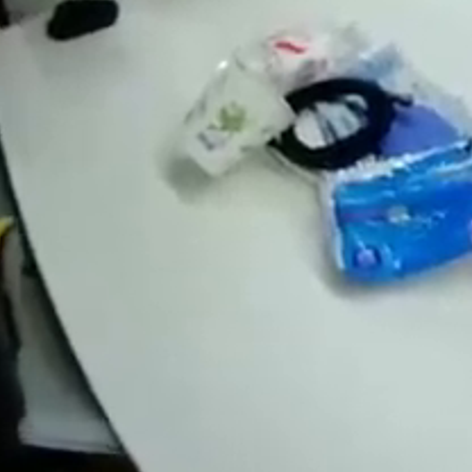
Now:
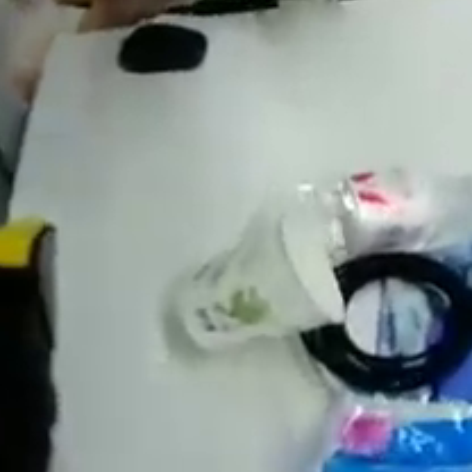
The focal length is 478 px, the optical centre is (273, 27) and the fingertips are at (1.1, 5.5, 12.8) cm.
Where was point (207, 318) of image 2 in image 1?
[206, 139]
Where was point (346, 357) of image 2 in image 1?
[307, 155]
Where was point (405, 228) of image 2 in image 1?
[314, 61]
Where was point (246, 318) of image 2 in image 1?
[234, 128]
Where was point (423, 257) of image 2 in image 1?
[335, 80]
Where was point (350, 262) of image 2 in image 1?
[284, 98]
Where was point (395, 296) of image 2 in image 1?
[326, 111]
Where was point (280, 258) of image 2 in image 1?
[245, 74]
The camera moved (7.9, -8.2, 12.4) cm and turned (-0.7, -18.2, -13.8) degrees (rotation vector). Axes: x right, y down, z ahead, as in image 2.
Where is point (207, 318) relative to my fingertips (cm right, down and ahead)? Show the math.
Match in image 1: (206, 139)
Lens distortion: too large to triangulate
Depth ≈ 22.8 cm
Right of the camera ≈ -3.7 cm
Down from the camera ≈ 16.2 cm
From the fingertips = (right, down, depth) − fingertips = (-3.7, 16.2, 22.8) − (1.1, 5.5, 12.8) = (-4.8, 10.7, 10.0) cm
Between the fingers? no
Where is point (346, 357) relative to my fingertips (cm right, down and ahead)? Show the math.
Match in image 1: (307, 155)
Lens distortion: too large to triangulate
Depth ≈ 23.9 cm
Right of the camera ≈ 4.4 cm
Down from the camera ≈ 20.2 cm
From the fingertips = (right, down, depth) − fingertips = (4.4, 20.2, 23.9) − (1.1, 5.5, 12.8) = (3.3, 14.7, 11.1) cm
Between the fingers? no
